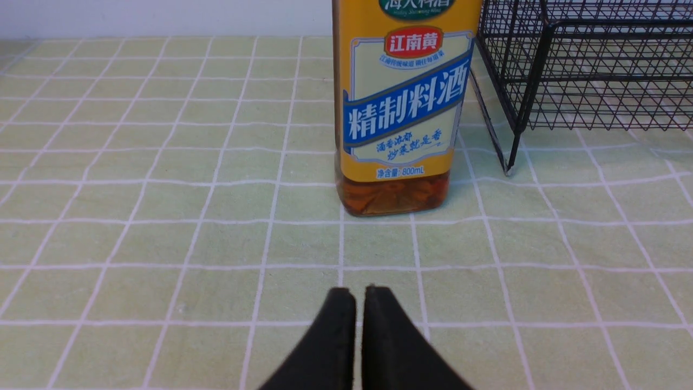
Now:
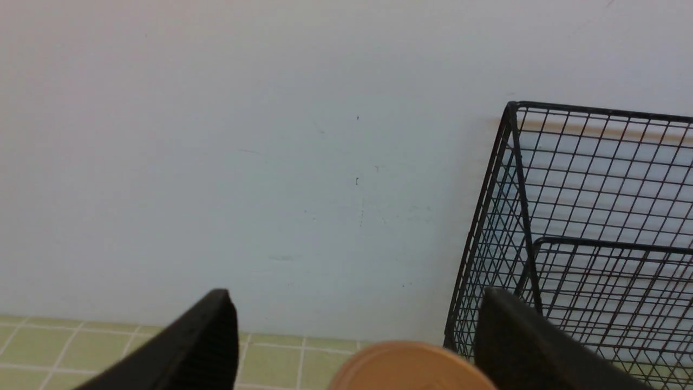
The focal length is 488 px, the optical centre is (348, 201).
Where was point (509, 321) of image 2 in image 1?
on the gripper
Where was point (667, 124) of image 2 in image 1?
out of view
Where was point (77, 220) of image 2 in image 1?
out of view
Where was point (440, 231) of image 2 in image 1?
out of view
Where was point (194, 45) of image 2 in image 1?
out of view
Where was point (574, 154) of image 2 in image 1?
out of view
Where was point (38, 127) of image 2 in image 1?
out of view
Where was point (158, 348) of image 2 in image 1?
on the gripper
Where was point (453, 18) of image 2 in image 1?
out of view
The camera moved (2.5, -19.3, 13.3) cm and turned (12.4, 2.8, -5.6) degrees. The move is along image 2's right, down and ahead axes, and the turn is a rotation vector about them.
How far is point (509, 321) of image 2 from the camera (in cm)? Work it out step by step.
Same point in image 1: it moves with the camera, so can't triangulate
Depth ~ 9.8 cm
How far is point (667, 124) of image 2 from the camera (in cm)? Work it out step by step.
Same point in image 1: out of view, so can't triangulate
Depth ~ 32.9 cm
